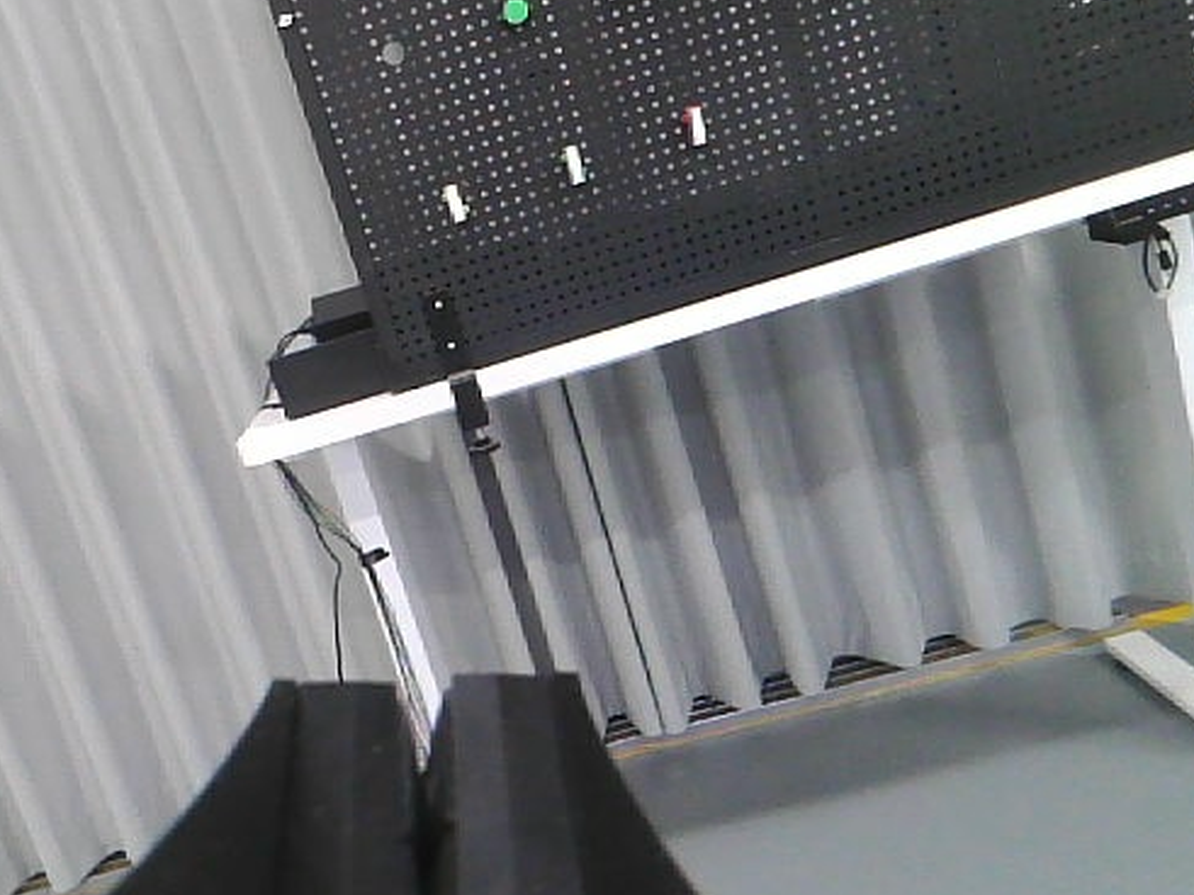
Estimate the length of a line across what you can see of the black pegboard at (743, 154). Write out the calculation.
True size ~ 85.1 cm
Edges: (322, 154), (1168, 154)
Apparent size = 1168 - 322 = 846 px
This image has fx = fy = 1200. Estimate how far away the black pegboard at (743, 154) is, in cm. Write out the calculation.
Depth = focal length * true size / apparent size = 1200 * 85.1 / 846 = 120.7 cm
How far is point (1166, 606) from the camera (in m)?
2.041
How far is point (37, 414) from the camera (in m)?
2.053
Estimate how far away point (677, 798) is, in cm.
194.8
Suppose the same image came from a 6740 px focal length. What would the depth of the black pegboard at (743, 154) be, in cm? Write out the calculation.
Depth = focal length * true size / apparent size = 6740 * 85.1 / 846 = 678.0 cm
